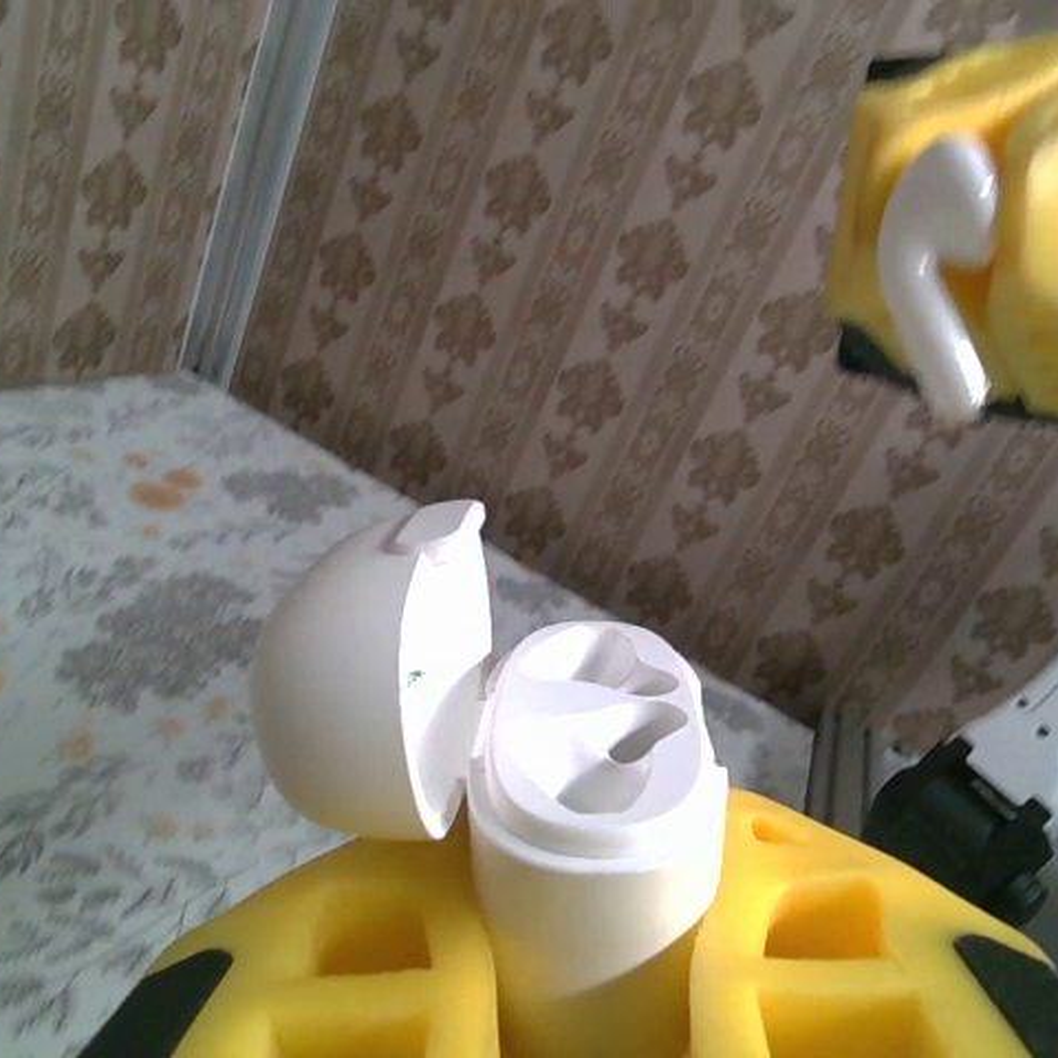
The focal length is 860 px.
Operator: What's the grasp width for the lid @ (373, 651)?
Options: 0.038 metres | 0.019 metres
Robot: 0.019 metres
